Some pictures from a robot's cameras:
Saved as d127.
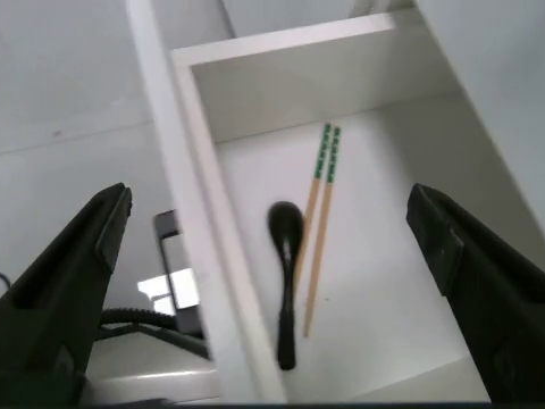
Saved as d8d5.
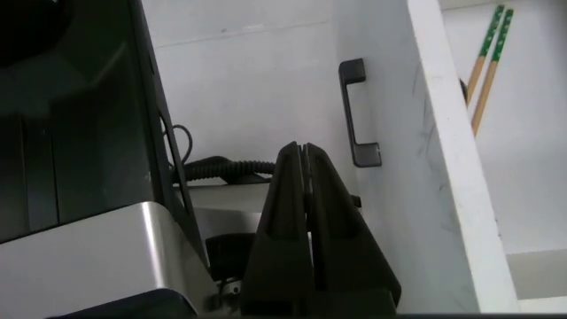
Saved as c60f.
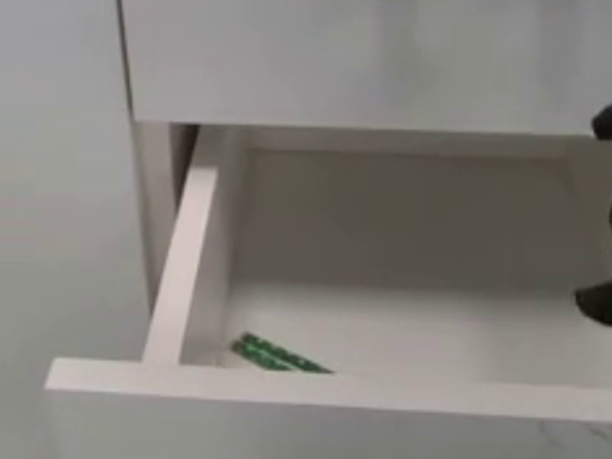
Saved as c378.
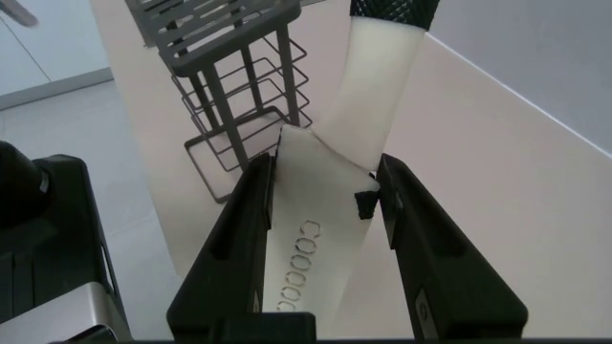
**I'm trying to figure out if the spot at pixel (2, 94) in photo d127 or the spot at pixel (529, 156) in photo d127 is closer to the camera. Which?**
the spot at pixel (529, 156) in photo d127

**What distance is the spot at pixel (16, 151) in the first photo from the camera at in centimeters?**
68.9cm

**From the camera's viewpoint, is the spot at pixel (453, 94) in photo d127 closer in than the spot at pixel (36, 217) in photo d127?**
yes

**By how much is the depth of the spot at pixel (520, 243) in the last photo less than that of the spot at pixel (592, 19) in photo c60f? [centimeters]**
15.0cm

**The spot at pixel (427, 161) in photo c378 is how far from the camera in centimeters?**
36.9cm

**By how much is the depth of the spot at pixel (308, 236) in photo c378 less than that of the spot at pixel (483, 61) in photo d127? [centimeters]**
13.8cm

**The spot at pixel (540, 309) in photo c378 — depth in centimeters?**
27.7cm

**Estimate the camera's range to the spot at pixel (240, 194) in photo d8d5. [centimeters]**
49.4cm

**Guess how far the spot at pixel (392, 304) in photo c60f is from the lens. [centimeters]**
62.6cm

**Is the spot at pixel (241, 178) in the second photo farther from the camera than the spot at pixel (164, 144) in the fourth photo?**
yes

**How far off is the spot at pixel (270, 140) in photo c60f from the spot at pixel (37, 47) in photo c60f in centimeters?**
29.3cm

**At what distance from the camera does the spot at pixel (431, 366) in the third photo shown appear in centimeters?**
59.3cm

